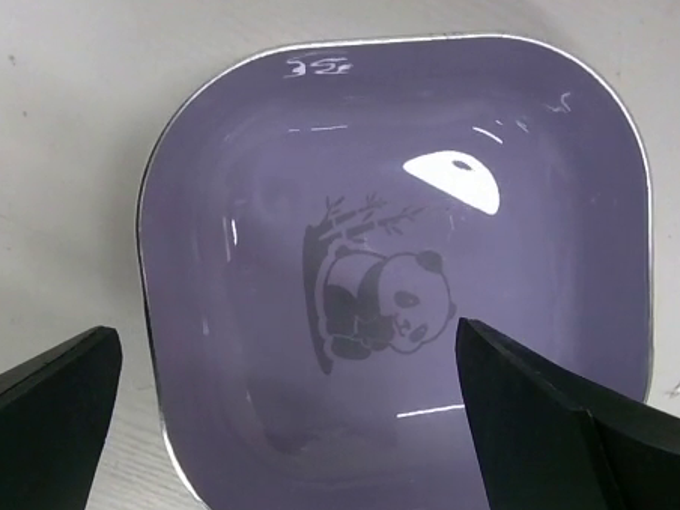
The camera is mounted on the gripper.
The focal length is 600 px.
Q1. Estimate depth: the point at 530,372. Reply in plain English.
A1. It's about 106 mm away.

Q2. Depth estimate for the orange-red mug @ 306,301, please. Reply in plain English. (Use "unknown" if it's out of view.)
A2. unknown

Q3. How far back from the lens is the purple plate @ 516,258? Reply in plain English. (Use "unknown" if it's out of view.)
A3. Looks like 199 mm.

